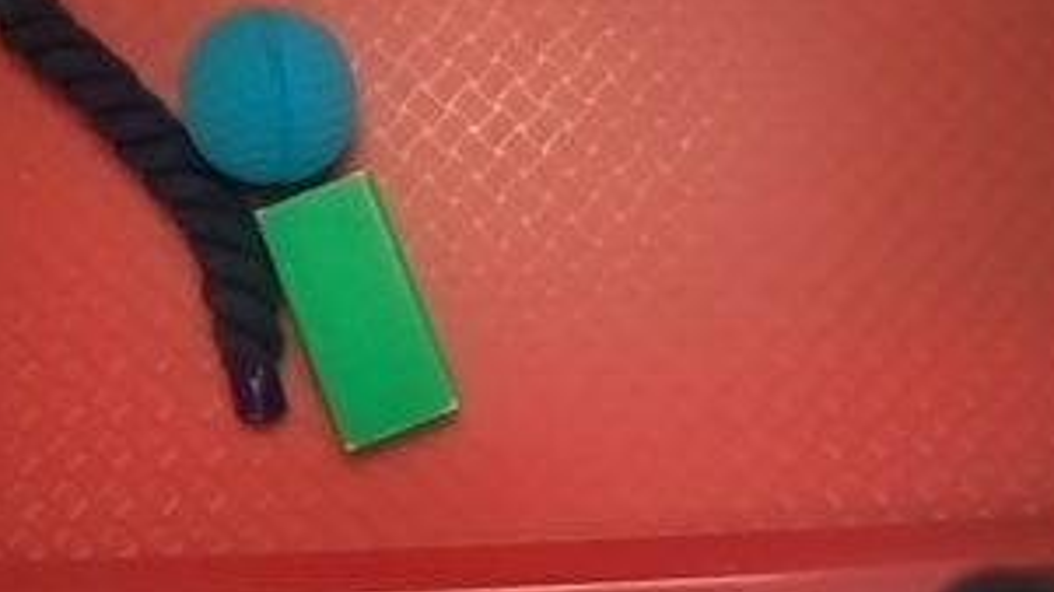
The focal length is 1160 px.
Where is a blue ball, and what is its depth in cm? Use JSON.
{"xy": [260, 75], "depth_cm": 25.5}
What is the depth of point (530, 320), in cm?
28.2
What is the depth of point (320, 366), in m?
0.267
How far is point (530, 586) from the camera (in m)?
0.265
